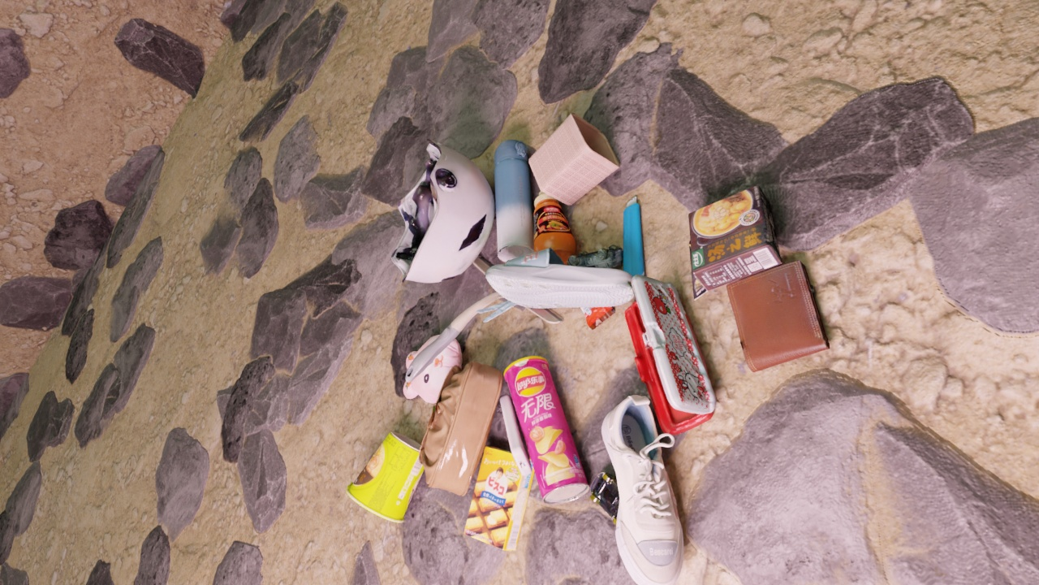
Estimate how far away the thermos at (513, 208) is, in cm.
128.6
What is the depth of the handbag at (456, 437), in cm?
117.4
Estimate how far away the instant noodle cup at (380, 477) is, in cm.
126.5
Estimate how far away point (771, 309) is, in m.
0.92
